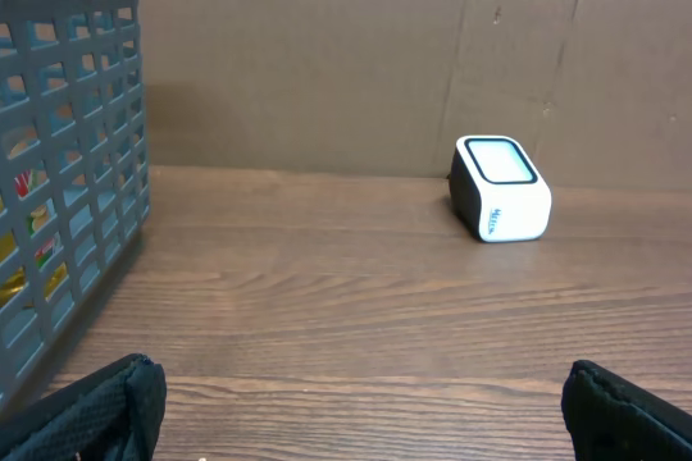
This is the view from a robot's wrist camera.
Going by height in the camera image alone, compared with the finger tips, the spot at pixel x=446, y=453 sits lower.
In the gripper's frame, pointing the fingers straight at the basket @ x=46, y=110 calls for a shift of 16.7 cm left and 3.3 cm up.
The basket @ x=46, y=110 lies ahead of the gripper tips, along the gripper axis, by 15.4 cm.
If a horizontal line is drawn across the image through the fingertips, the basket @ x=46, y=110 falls above it.
